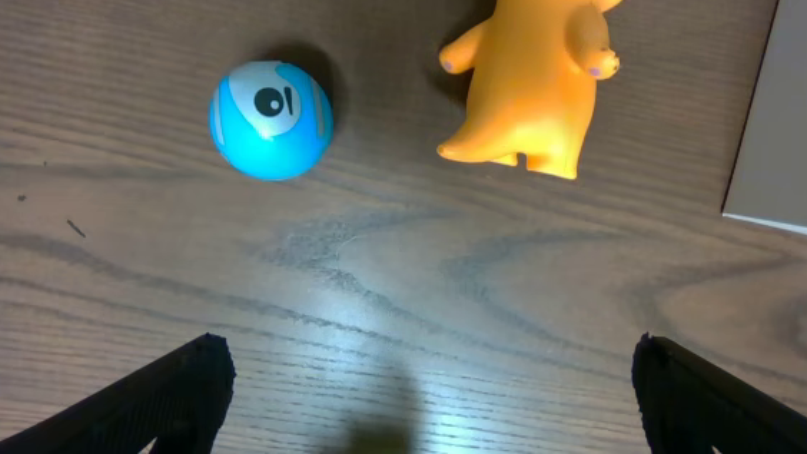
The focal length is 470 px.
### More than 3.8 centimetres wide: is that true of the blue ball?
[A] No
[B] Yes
[B]

